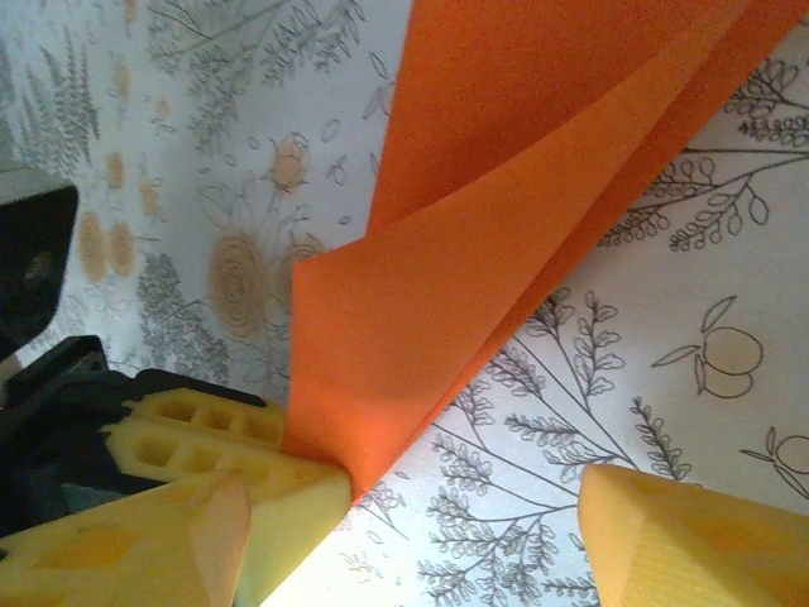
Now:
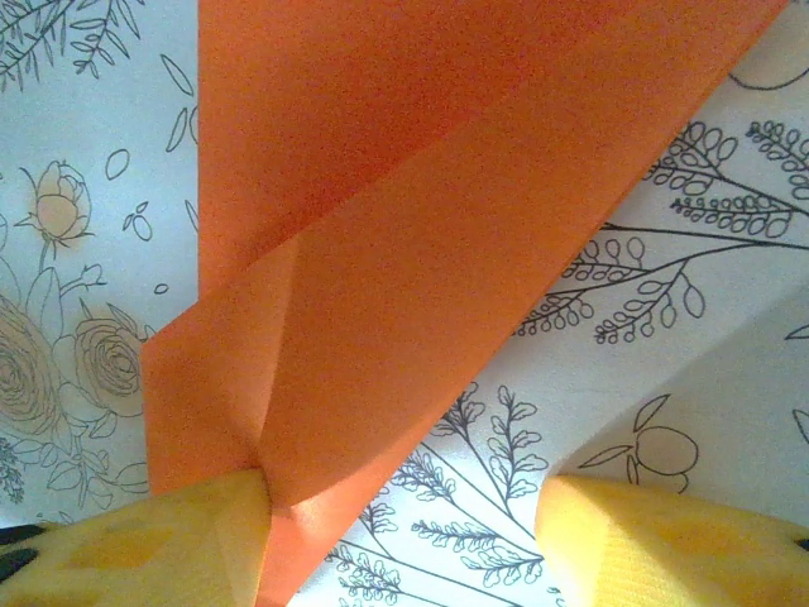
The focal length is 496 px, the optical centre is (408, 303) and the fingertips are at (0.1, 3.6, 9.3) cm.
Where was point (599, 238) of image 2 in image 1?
[676, 160]
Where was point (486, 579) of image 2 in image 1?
[563, 474]
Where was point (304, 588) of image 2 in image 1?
[411, 475]
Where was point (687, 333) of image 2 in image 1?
[751, 239]
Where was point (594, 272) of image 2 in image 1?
[671, 189]
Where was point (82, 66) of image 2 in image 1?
[320, 66]
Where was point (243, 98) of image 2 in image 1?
[427, 84]
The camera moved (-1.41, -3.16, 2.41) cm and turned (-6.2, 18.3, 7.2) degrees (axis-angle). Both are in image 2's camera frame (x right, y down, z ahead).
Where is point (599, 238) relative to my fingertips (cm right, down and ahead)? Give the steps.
Match in image 1: (676, 160)
Lens distortion: small
Corrected for the turn = (676, 160) rotated by (6.2, -18.3, -7.2) degrees = (482, 97)
Disparity in y = 97 − 238 = -141 px
Pixels from centre = 97 − 303 = -206 px
Depth = (focal length × move down − pixels from centre × move ahead) / disparity = (496 × (-3.16) − (-206) × 2.41) / (-141) = (-1567.36 − (-496.46)) / (-141) = -1070.9 / (-141) = 7.6 cm
Right of the camera = (x − centre x) × depth / focal length = (599 − 408) × 7.6 / 496 = 2.9 cm
Down from the camera = (y − centre y) × depth / focal length = (238 − 303) × 7.6 / 496 = -1.0 cm
Offset = (right, down, depth) − fingertips = (2.9, -1.0, 7.6) − (0.1, 3.6, 9.3) = (2.8, -4.6, -1.7) cm
Between the fingers? no
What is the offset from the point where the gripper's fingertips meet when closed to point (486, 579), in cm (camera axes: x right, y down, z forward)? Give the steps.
Match in image 1: (563, 474)
Lens distortion: small
Corrected for the turn = (563, 474) rotated by (6.2, -18.3, -7.2) degrees = (413, 399)
Disparity in y = 399 − 579 = -180 px
Pixels from centre = 399 − 303 = 96 px
Depth = (focal length × move down − pixels from centre × move ahead) / disparity = (496 × (-3.16) − 96 × 2.41) / (-180) = (-1567.36 − 231.36) / (-180) = -1798.72 / (-180) = 10.0 cm
Right of the camera = (x − centre x) × depth / focal length = (486 − 408) × 10.0 / 496 = 1.6 cm
Down from the camera = (y − centre y) × depth / focal length = (579 − 303) × 10.0 / 496 = 5.6 cm
Offset = (right, down, depth) − fingertips = (1.6, 5.6, 10.0) − (0.1, 3.6, 9.3) = (1.5, 2.0, 0.7) cm
Between the fingers? no
